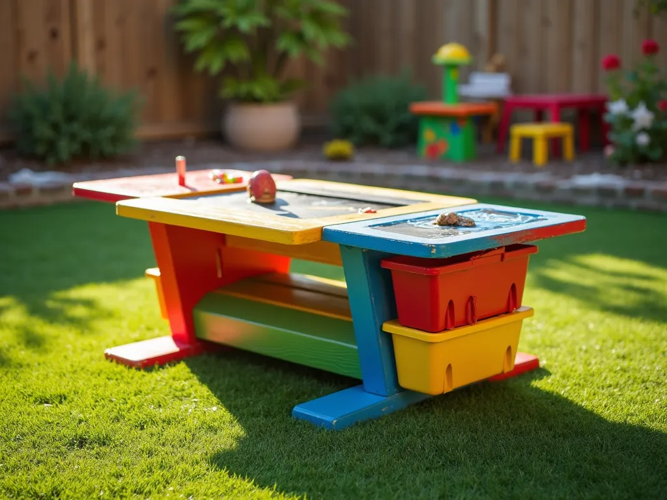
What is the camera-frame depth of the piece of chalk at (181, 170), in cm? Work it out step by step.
Opposite edges: (180, 155), (180, 186)
Physical span parallel to the image plane: about 13.0 cm
Span in the image = 186 - 155 = 31 px
Focal length: about 850 px
Distance from the camera = focal length * physical span / span in the image = 850 * 13.0 / 31 = 356.5 cm
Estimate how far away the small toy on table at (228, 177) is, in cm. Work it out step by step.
Opposite edges: (210, 175), (243, 179)
Physical span parallel to the image plane: about 14.4 cm
Span in the image = sqrt((243 - 210)^2 + (179 - 175)^2) = 33 px
Distance from the camera = focal length * physical span / span in the image = 850 * 14.4 / 33 = 370.9 cm
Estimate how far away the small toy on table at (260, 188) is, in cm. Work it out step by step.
Opposite edges: (261, 169), (261, 203)
Physical span parallel to the image plane: about 13.0 cm
Span in the image = 203 - 169 = 34 px
Distance from the camera = focal length * physical span / span in the image = 850 * 13.0 / 34 = 325.0 cm
